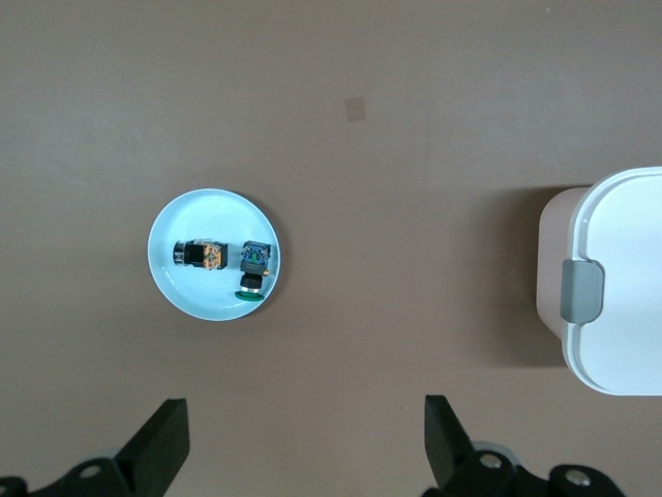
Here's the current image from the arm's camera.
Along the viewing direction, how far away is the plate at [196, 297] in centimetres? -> 57.3 centimetres
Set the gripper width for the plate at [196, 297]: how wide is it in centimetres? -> 18.5 centimetres
